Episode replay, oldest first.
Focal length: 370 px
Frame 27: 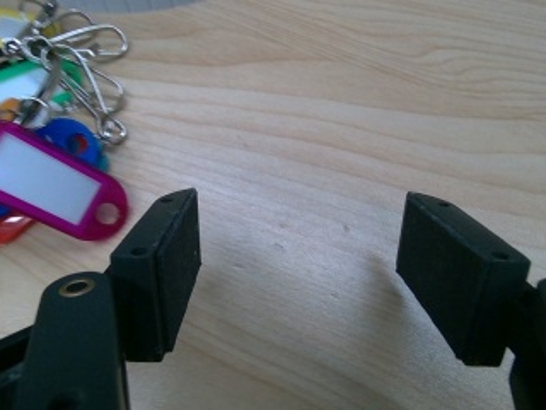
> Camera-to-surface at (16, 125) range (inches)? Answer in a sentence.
The camera is 4.0 inches from the surface at (16, 125).
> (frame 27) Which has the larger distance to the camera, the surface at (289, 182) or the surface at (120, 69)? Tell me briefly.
Probably the surface at (120, 69).
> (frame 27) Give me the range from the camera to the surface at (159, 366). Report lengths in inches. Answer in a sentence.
It's roughly 4.0 inches from the lens.
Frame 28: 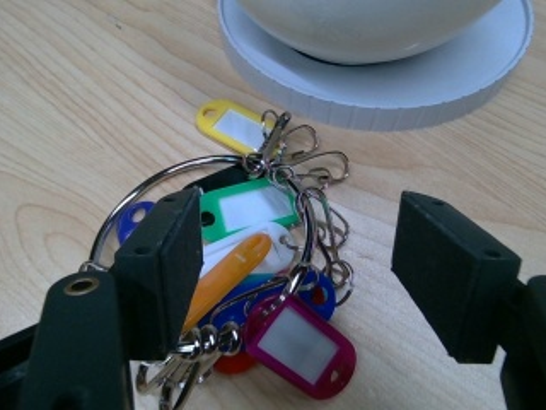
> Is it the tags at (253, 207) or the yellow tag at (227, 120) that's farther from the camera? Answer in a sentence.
The yellow tag is farther.
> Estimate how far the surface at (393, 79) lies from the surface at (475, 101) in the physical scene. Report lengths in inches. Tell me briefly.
Estimated: 1.6 inches.
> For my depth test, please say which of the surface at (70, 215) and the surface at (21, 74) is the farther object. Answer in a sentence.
The surface at (21, 74) is further.
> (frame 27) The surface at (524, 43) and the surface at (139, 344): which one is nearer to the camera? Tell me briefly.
the surface at (139, 344)
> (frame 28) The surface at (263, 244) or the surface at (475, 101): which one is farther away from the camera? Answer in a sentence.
The more distant is the surface at (475, 101).
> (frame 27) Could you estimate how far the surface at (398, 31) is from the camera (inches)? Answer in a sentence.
The surface at (398, 31) sits about 6.5 inches away.
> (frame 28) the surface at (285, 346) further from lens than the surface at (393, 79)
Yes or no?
no
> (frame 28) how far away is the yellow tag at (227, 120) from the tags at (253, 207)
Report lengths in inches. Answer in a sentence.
The distance is about 2.1 inches.
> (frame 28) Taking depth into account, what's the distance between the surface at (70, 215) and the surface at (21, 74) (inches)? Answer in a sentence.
The distance is about 4.0 inches.
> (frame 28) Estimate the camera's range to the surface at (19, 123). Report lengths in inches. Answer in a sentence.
That's 7.2 inches.
